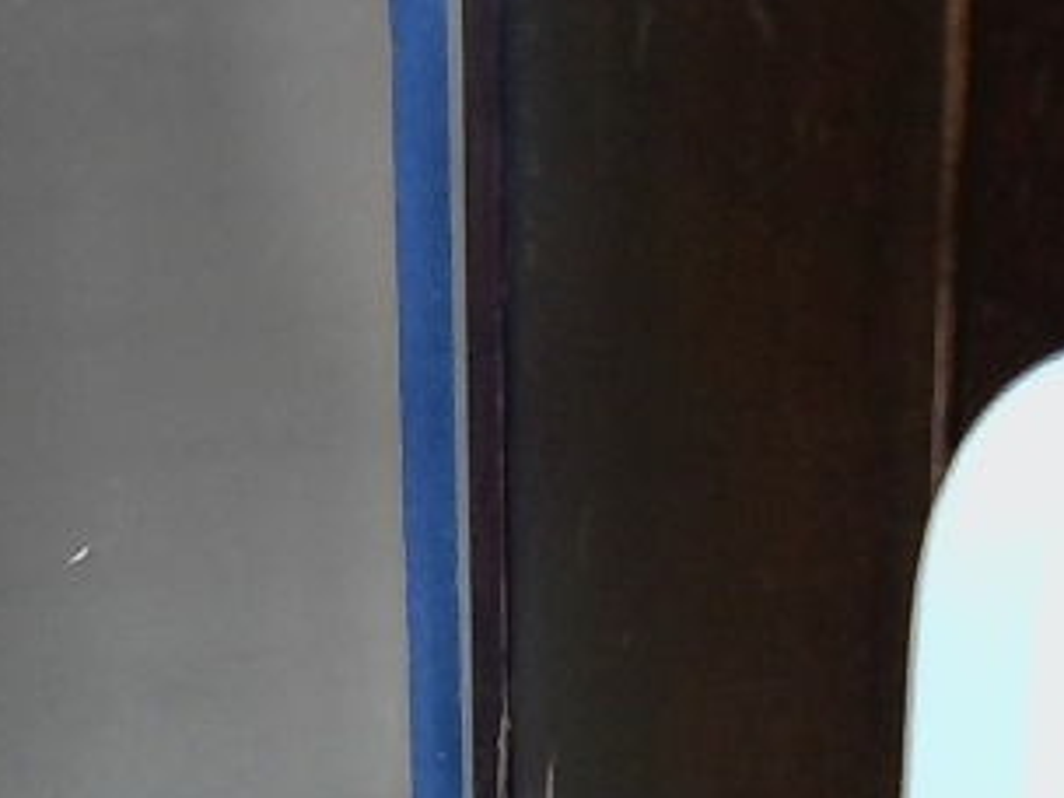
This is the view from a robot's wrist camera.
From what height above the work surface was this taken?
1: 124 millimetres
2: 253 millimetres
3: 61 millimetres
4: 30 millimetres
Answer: 2
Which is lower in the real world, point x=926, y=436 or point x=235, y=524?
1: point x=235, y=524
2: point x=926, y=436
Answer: 1
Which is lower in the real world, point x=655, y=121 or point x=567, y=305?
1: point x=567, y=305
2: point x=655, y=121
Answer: 1
